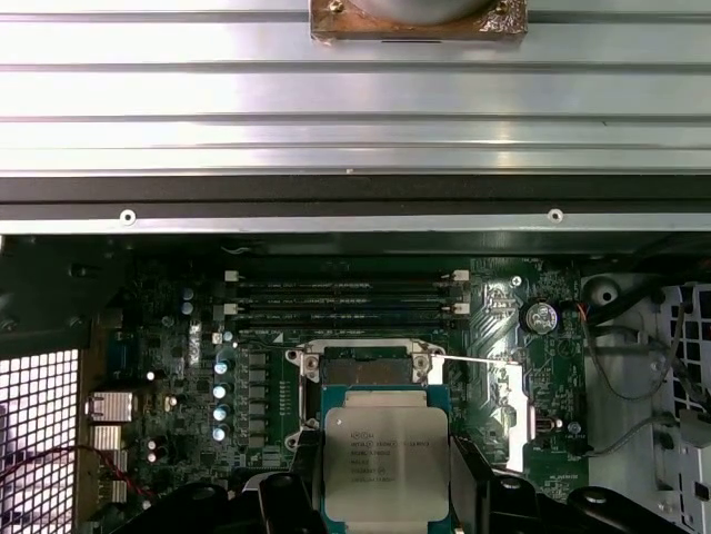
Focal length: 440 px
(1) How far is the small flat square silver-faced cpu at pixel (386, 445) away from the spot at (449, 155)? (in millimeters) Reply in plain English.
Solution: Around 229 millimeters.
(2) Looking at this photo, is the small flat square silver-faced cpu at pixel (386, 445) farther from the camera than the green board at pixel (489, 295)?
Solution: no
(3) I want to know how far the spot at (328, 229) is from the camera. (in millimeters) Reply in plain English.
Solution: It's roughly 140 millimeters from the lens.
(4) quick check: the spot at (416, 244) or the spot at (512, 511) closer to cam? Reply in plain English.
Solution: Going with the spot at (512, 511).
